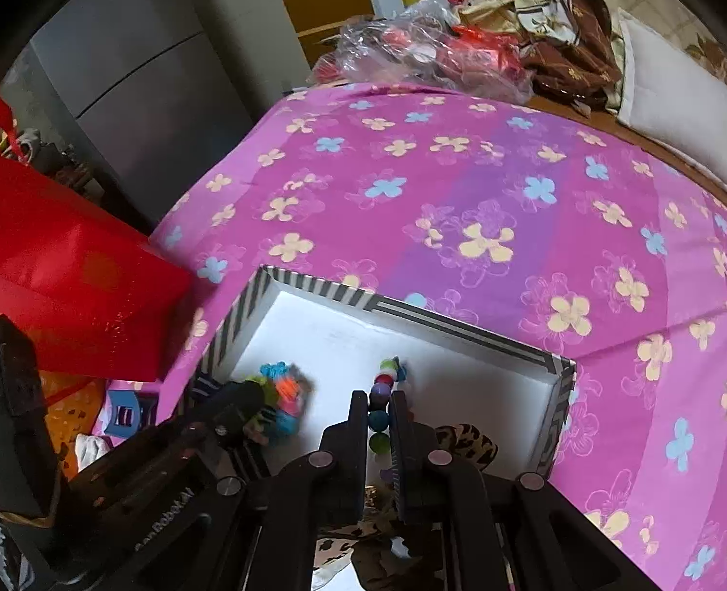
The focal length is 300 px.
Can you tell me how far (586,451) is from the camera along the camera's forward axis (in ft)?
0.410

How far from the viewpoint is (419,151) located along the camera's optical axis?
0.318 meters

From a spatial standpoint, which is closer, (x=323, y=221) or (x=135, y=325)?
(x=135, y=325)

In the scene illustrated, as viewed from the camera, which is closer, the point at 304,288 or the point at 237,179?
the point at 304,288

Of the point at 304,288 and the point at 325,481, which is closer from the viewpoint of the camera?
the point at 325,481

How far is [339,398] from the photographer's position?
184 mm

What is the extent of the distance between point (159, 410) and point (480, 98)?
606 mm

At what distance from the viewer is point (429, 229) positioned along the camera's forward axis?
24.6 centimetres

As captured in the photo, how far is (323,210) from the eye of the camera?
0.294m

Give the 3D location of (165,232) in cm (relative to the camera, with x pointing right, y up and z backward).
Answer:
(-29.7, 10.2, -36.9)

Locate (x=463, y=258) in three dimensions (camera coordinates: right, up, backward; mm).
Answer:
(78, 30, -222)

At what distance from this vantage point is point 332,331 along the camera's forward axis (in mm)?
212

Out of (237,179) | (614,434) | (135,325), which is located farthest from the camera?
(237,179)

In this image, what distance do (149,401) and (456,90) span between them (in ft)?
2.115

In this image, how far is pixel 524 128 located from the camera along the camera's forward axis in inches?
12.26

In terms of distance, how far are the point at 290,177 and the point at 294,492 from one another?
351 mm

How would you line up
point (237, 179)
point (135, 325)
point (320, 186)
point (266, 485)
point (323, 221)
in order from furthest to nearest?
point (237, 179)
point (320, 186)
point (323, 221)
point (135, 325)
point (266, 485)

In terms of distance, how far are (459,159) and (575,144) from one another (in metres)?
0.178

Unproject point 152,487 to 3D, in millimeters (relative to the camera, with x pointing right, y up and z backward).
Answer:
(-72, -61, -64)

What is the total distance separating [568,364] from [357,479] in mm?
128

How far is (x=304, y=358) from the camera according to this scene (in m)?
0.206

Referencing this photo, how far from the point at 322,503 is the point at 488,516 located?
0.136 ft

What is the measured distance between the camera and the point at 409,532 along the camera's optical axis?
0.113m
